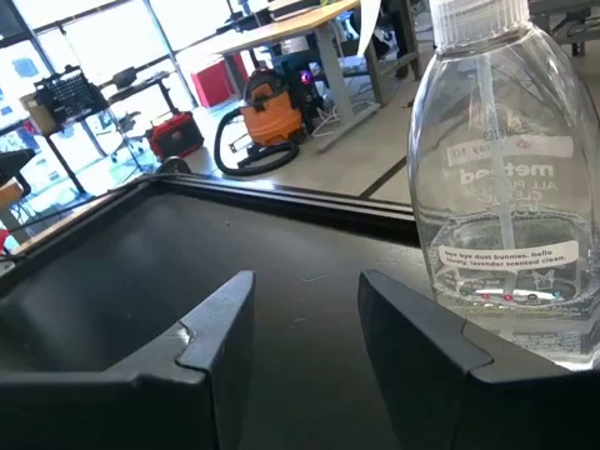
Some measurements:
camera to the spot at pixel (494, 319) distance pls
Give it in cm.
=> About 19.0 cm.
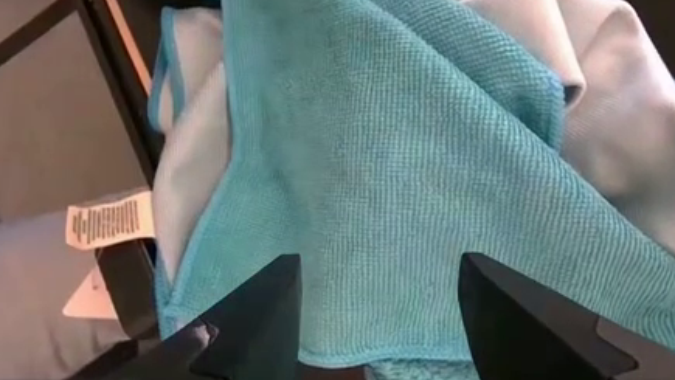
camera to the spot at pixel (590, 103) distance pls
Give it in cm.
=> About 18.5 cm.
